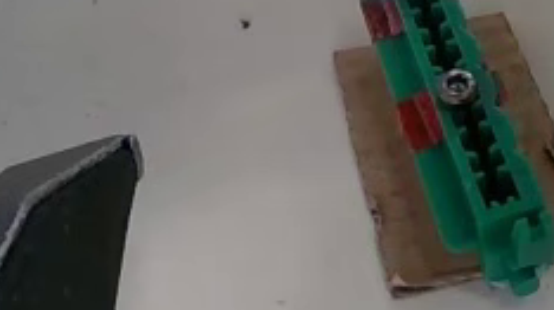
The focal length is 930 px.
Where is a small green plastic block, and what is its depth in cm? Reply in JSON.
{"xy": [484, 192], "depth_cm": 11.6}
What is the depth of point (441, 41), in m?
0.13
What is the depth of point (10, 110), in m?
0.14
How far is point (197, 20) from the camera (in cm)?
15.0
